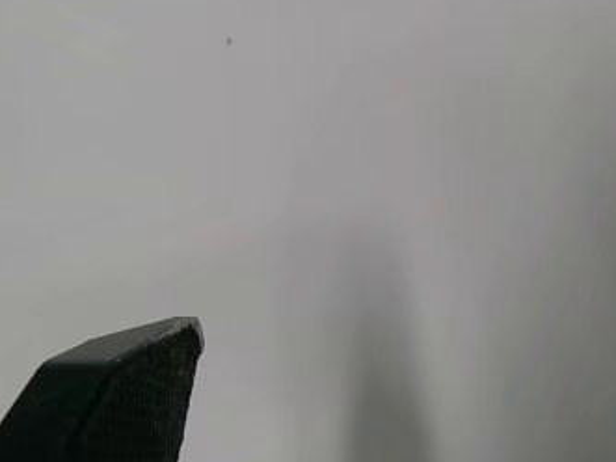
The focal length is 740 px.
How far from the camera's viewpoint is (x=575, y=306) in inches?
5.88

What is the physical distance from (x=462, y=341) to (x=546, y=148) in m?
0.049

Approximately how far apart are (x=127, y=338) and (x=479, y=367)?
0.085 meters

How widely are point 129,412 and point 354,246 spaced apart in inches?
3.66

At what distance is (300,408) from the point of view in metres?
0.151

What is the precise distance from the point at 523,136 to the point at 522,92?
0.039 ft

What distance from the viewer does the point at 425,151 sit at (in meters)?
0.169

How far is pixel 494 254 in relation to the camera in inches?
6.19

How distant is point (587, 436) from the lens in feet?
0.454

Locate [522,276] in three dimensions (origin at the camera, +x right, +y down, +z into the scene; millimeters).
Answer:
(46, 10, 154)

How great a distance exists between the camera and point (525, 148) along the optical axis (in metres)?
0.165

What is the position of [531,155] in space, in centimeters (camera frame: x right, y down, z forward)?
(5.1, -1.7, 16.4)

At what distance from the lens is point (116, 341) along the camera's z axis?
0.085 meters

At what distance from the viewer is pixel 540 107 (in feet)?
0.552

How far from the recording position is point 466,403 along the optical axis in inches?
5.75

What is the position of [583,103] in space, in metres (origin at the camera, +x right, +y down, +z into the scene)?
(0.064, -0.030, 0.167)
